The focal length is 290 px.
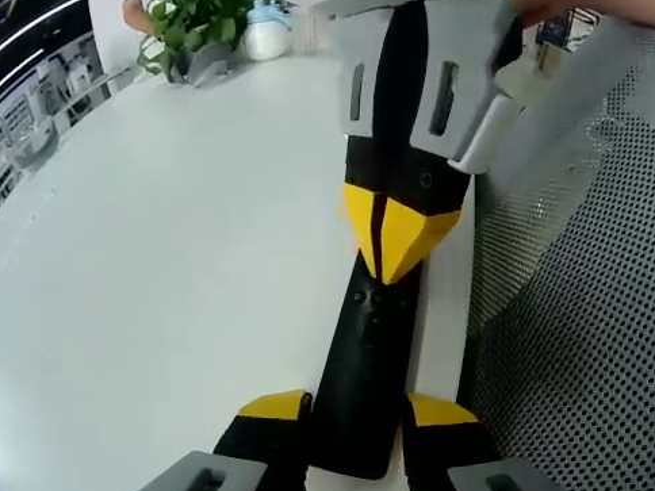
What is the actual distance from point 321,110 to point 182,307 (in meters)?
0.268

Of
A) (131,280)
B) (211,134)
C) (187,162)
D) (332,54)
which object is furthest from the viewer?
(332,54)

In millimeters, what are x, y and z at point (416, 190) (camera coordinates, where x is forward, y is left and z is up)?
(102, -33, 21)

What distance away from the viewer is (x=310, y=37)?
491 millimetres

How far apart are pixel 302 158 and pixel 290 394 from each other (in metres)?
0.200

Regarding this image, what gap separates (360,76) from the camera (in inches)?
4.16

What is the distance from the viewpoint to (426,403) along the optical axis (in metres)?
0.091

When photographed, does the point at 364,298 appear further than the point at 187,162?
No

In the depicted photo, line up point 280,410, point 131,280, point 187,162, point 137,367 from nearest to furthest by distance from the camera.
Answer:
1. point 280,410
2. point 137,367
3. point 131,280
4. point 187,162

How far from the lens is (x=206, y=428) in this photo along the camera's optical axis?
117mm

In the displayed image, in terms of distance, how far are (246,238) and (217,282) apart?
38 mm

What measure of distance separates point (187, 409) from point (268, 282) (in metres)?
0.091

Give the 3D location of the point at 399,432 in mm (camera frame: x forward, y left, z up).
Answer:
(109, -31, -87)

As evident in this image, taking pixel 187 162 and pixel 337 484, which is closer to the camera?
pixel 337 484

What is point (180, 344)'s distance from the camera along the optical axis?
14.8cm

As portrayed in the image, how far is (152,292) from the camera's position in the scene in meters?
0.173

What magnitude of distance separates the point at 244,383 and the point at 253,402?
41 mm

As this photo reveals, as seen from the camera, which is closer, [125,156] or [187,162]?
[187,162]

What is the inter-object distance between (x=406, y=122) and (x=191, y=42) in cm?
61.4

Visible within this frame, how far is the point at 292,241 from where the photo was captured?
0.621 feet

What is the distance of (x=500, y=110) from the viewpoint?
6.6cm

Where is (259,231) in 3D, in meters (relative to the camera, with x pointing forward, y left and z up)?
(0.198, 0.048, 0.010)

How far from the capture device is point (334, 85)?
1.234 ft
